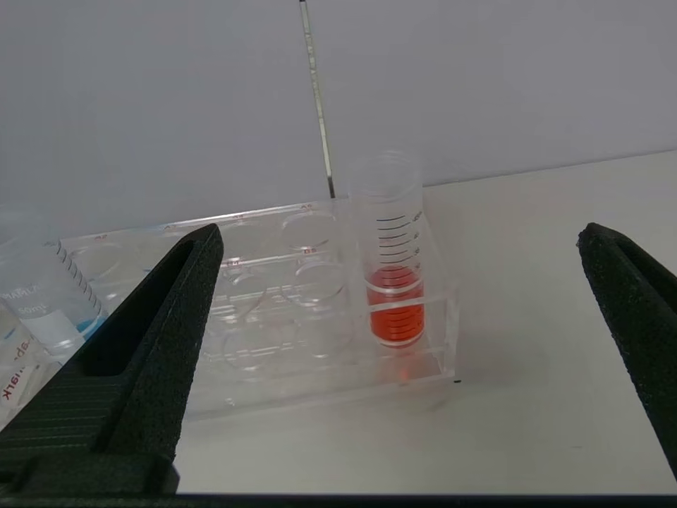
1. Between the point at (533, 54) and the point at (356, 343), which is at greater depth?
I'd go with the point at (533, 54).
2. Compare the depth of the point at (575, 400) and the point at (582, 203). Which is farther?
The more distant is the point at (582, 203).
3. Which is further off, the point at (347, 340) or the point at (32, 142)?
I think the point at (32, 142).
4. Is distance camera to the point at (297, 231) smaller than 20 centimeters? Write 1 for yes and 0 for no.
0
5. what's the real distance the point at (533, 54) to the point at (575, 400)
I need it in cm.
Approximately 23.5 centimeters.
